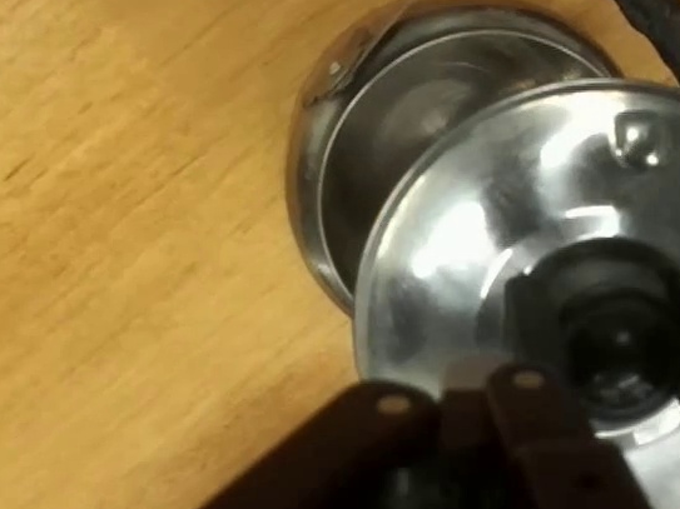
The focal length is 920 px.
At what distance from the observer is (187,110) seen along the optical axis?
320mm

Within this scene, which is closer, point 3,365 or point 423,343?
point 423,343

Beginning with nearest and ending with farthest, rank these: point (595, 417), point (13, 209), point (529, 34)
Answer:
1. point (595, 417)
2. point (529, 34)
3. point (13, 209)

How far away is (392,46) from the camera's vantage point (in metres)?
0.244

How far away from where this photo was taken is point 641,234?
16.8 centimetres

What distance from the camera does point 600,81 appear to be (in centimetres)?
16.6

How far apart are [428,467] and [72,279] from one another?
0.244 metres

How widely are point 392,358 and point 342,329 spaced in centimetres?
17.1

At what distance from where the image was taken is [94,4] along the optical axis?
30.8cm

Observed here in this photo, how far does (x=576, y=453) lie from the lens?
100 mm

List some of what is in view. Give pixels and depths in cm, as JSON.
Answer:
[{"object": "lid", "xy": [590, 200], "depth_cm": 16.8}, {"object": "dark knob", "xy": [621, 344], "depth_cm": 16.0}]

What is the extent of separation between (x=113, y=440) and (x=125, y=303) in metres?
0.056

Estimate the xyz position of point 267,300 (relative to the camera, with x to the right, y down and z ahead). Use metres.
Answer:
(-0.026, 0.017, 0.343)

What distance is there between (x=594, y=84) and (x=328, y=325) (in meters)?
0.198

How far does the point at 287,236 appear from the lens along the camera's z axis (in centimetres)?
33.6

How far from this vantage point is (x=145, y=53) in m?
0.314

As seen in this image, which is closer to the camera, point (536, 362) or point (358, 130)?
point (536, 362)

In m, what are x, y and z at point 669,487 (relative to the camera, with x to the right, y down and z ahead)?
(0.067, 0.047, 0.180)
